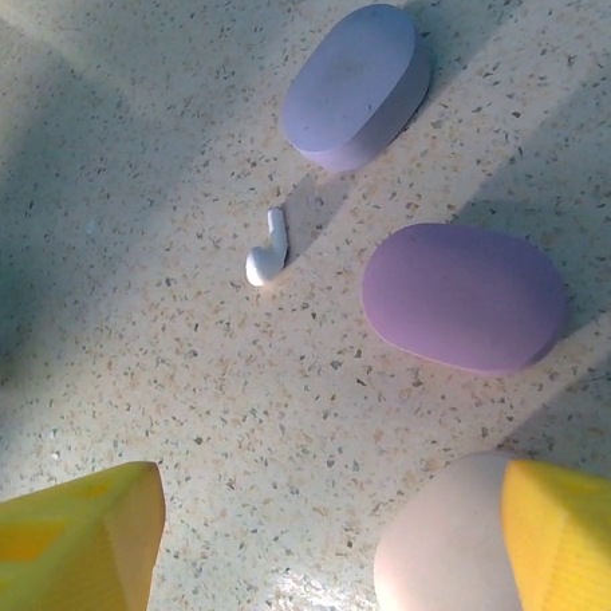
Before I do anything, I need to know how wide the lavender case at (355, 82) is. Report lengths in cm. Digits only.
5.8
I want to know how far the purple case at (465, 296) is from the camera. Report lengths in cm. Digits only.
14.5
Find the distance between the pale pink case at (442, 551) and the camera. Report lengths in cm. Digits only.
13.7
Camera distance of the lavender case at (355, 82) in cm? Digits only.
18.0
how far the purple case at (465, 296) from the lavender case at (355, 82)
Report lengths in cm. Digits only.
8.6
